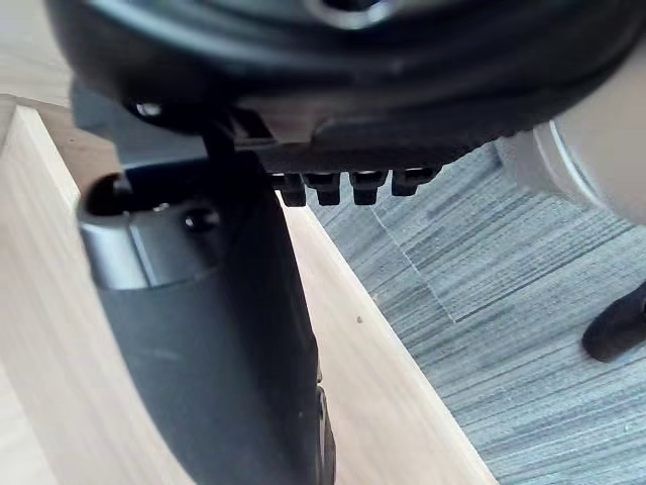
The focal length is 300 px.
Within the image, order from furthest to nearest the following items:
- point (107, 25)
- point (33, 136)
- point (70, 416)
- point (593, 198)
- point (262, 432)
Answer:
point (70, 416)
point (33, 136)
point (593, 198)
point (262, 432)
point (107, 25)

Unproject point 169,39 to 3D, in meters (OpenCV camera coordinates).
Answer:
(-0.019, -0.025, 0.037)

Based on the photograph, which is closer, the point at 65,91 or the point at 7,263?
the point at 65,91

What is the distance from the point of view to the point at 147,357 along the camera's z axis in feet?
0.16

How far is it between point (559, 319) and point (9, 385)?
85.8 cm

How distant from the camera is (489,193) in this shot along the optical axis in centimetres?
53.4

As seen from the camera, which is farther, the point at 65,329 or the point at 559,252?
the point at 559,252

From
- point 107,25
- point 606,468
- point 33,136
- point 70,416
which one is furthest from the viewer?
point 606,468

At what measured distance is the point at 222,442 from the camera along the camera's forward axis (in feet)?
0.19

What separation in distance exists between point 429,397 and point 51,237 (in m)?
0.64

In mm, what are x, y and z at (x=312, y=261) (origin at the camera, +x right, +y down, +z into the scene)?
(-34, 31, 640)

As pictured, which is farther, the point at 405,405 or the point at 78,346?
the point at 405,405

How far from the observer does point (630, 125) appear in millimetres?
96

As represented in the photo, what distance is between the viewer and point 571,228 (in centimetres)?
48.6

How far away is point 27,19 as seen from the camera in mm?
269

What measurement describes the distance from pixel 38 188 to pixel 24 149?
4.8 cm

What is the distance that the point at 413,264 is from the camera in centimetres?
60.7

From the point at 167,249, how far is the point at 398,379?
24.35 inches

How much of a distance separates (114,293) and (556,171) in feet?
0.57

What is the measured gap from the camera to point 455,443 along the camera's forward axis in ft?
1.88

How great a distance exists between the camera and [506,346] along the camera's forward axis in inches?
21.58

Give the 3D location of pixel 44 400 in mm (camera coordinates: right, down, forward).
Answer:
(-359, 195, 376)

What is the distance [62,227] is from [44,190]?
4.7 cm
